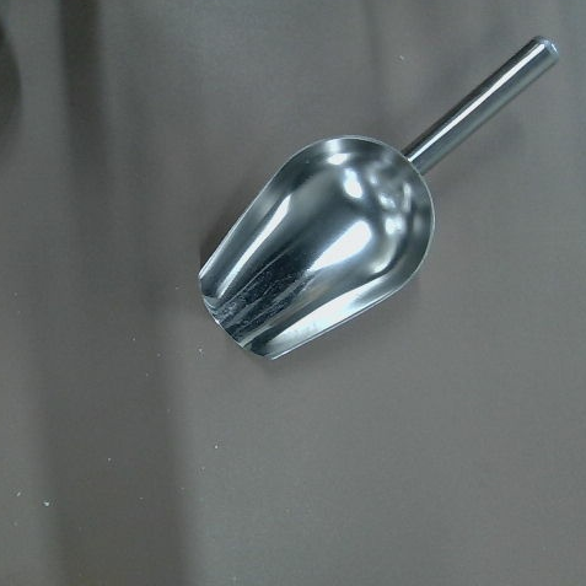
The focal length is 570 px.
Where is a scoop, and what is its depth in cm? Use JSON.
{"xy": [335, 235], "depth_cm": 33.9}
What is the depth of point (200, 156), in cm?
36.6
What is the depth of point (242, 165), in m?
0.365
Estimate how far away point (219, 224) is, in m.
0.367
